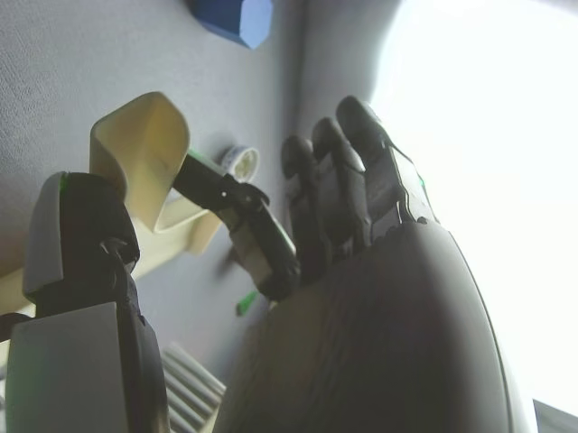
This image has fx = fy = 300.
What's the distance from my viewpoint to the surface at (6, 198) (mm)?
About 140 millimetres from the camera.
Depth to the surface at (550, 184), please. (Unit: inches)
The camera is 10.8 inches from the surface at (550, 184).
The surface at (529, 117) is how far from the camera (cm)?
Depth: 23.9 centimetres.
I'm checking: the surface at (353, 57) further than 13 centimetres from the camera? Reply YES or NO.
YES
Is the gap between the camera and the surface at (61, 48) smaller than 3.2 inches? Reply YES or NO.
NO
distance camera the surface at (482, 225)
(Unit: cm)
About 35.0 centimetres from the camera.
